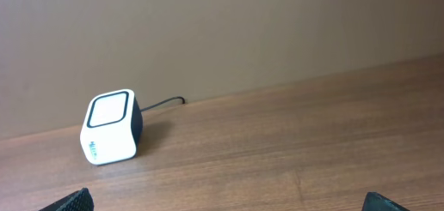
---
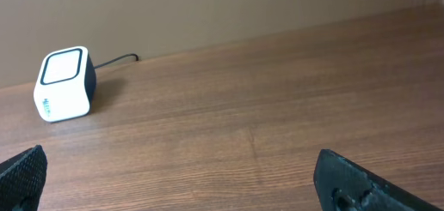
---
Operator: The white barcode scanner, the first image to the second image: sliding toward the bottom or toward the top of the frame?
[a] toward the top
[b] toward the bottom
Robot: a
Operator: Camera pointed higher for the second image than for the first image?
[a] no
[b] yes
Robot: a
